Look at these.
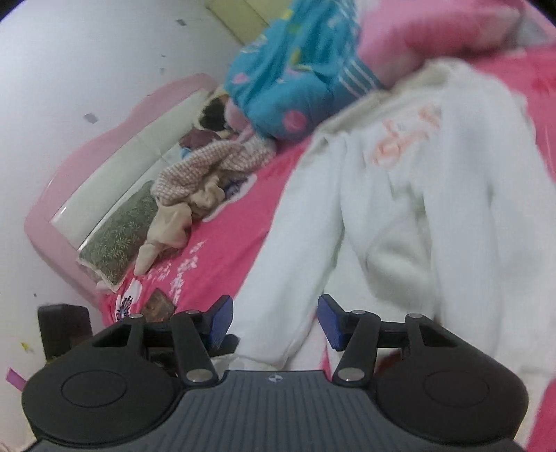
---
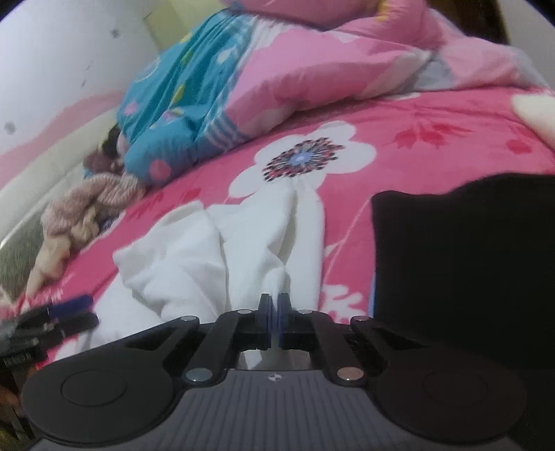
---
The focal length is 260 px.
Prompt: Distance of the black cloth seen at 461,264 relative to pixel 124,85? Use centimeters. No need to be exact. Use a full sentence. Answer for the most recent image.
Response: Taking depth into account, pixel 124,85 and the black cloth seen at 461,264 are 208 cm apart.

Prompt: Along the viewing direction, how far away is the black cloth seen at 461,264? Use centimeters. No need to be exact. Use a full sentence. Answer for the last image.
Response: Looking through the camera, the black cloth seen at 461,264 is about 12 cm away.

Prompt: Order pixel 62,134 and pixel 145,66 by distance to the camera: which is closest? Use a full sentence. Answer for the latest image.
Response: Of pixel 145,66 and pixel 62,134, the one nearer the lens is pixel 62,134.

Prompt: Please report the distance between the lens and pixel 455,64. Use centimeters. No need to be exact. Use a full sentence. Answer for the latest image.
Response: Relative to the camera, pixel 455,64 sits at a depth of 37 cm.

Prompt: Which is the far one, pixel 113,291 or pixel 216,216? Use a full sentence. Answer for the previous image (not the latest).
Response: Of pixel 113,291 and pixel 216,216, the more distant from the viewpoint is pixel 113,291.

